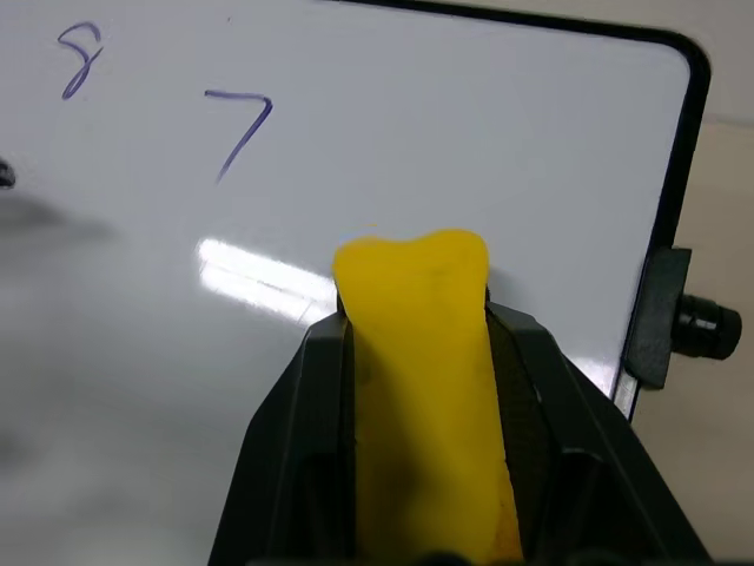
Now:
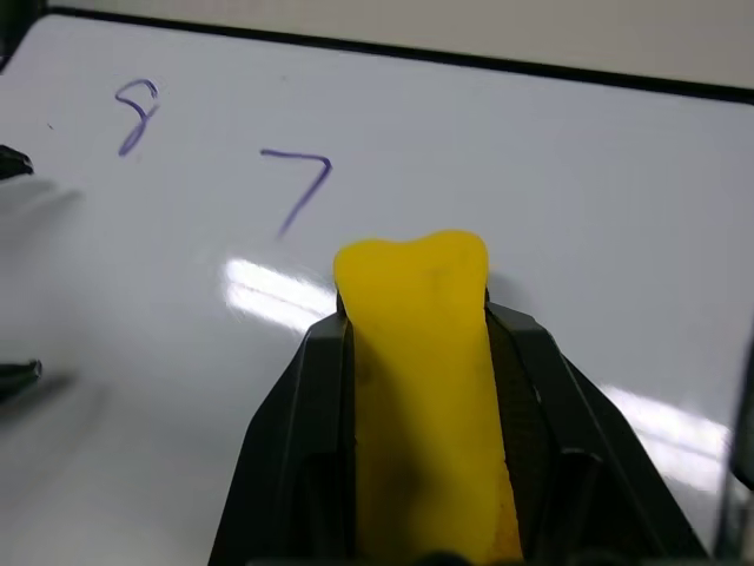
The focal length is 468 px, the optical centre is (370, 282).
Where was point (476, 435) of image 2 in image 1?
moved
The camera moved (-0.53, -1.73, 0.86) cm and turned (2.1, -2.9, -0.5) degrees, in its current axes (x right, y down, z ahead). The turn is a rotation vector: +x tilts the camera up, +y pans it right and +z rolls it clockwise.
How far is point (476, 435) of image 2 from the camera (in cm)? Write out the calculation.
Match in image 1: it moved, so can't triangulate
Estimated depth ~ 8.6 cm
